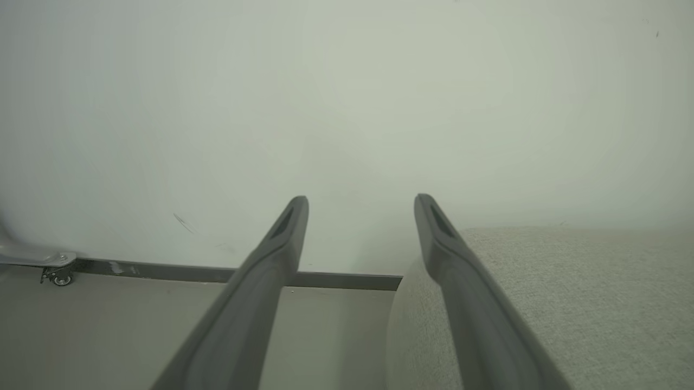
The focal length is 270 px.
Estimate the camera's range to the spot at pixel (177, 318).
58.1 centimeters.
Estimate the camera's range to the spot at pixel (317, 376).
49.8 centimeters.
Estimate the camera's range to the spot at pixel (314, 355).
53.3 centimeters.
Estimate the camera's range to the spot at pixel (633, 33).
37.5 centimeters.
